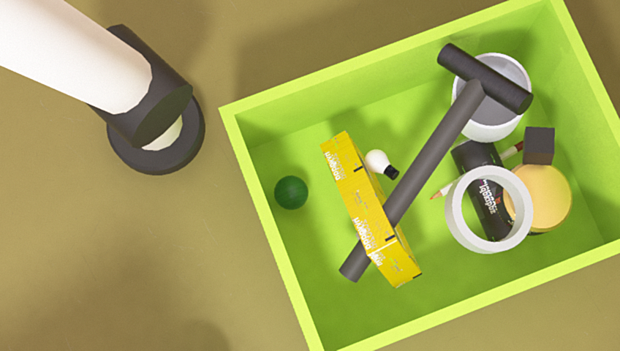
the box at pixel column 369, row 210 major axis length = 18.8 centimeters.
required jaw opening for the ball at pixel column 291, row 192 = 4.1 centimeters.
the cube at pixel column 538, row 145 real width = 3.5 centimeters.
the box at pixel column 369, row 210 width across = 4.1 centimeters.
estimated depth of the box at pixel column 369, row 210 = 98.8 centimeters.
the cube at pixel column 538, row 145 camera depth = 102.1 centimeters.
